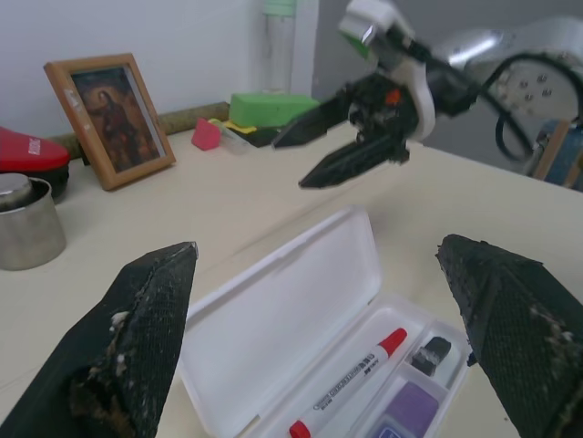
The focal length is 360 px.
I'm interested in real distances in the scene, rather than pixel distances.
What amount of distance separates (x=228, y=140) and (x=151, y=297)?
0.642 metres

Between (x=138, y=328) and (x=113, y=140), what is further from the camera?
(x=113, y=140)

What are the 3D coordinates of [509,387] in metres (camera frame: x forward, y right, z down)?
(0.072, 0.044, 0.034)

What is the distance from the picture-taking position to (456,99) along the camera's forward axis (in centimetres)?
27.1

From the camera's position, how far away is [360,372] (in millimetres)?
276

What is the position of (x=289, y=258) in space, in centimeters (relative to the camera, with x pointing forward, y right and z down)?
(26.4, -0.3, 2.9)

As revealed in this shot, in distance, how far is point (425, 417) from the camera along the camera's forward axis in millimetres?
246

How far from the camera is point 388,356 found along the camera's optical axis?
0.953ft

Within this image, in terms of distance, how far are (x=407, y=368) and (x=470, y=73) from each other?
9.23 inches

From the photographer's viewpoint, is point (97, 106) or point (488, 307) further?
point (97, 106)

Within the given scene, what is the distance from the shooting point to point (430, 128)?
0.881ft

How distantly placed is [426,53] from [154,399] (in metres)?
0.255

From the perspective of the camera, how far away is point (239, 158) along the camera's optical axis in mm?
647

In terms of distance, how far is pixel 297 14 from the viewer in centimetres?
88.4

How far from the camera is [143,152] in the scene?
56.3 cm

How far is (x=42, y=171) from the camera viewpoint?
440 mm

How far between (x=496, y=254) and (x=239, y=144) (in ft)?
2.072

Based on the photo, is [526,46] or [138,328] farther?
[526,46]

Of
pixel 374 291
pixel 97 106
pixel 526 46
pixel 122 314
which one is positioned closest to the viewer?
pixel 122 314

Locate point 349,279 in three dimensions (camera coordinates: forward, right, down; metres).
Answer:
(0.318, 0.049, 0.054)

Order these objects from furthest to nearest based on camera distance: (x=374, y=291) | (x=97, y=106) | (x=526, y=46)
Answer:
(x=97, y=106) > (x=374, y=291) > (x=526, y=46)

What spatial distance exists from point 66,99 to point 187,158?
8.08 inches
